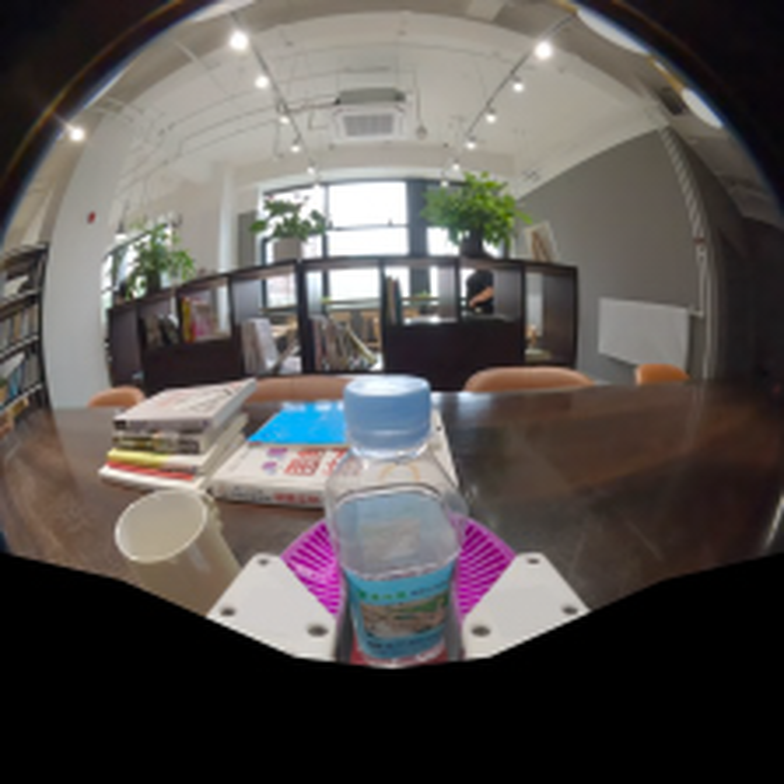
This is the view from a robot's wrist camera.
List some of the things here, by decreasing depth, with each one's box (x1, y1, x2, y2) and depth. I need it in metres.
green potted plant: [248, 196, 329, 262]; 1.472 m
dark wooden bookshelf: [108, 256, 578, 396]; 1.466 m
green potted plant: [424, 172, 532, 259]; 1.381 m
green potted plant: [126, 224, 196, 294]; 1.270 m
orange chair: [466, 368, 595, 392]; 0.722 m
orange chair: [248, 374, 354, 402]; 0.711 m
blue book: [248, 402, 346, 448]; 0.440 m
book: [116, 378, 256, 434]; 0.393 m
book: [112, 413, 248, 455]; 0.336 m
book: [108, 416, 245, 472]; 0.319 m
book: [210, 413, 458, 508]; 0.316 m
white paper cup: [116, 490, 242, 616]; 0.169 m

